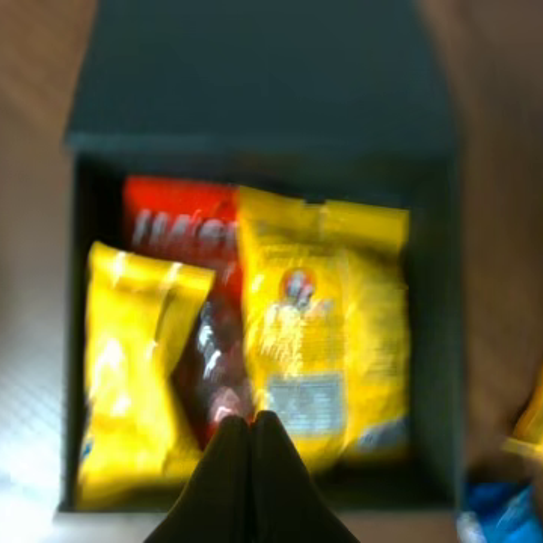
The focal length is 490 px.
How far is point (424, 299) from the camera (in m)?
0.273
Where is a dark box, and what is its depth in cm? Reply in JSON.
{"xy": [276, 95], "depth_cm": 25.8}
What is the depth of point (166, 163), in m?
0.262
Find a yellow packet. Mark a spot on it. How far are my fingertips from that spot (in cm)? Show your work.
Where the fingertips would meet: pixel (246, 449), depth ≈ 9.5 cm
Yellow packet: pixel (147, 293), depth ≈ 24.7 cm
Forward = object depth − fingertip depth = 24.7 − 9.5 = 15.2 cm
Right of the fingertips ≈ -5.0 cm
Down from the fingertips ≈ -2.3 cm
Distance = √(forward² + right² + down²) = √(15.2² + (-5.0)² + (-2.3)²) = 16.2 cm
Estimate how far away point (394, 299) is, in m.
0.273
